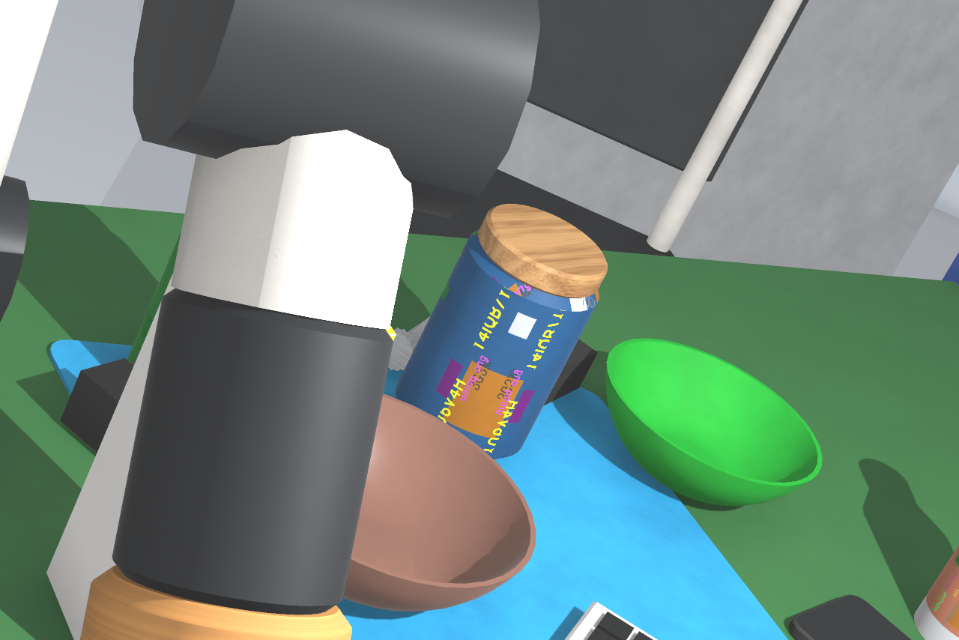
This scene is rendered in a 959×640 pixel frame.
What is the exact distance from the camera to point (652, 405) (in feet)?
4.55

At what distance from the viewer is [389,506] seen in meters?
1.17

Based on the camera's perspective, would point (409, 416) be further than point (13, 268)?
Yes

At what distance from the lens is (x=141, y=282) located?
127.8cm

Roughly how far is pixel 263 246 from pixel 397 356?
0.75 metres

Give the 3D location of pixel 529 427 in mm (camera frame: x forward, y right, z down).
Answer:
(1268, 28, 61)

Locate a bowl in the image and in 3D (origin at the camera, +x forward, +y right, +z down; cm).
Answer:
[706,425], at (139.7, 14.2, 6.6)

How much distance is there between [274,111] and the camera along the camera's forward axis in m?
0.55

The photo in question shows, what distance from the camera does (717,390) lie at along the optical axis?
140.3cm

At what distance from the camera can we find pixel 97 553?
97.3cm

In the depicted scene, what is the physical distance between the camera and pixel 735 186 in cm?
297.8

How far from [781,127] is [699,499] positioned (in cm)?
169.8

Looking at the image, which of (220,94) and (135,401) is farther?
(135,401)

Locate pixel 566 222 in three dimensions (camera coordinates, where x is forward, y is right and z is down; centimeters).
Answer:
(126.4, 4.9, -5.5)

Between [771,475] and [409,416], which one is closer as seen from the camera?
[409,416]

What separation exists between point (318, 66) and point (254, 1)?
23mm

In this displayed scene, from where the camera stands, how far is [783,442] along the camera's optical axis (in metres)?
1.38

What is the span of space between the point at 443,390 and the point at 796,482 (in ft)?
0.73
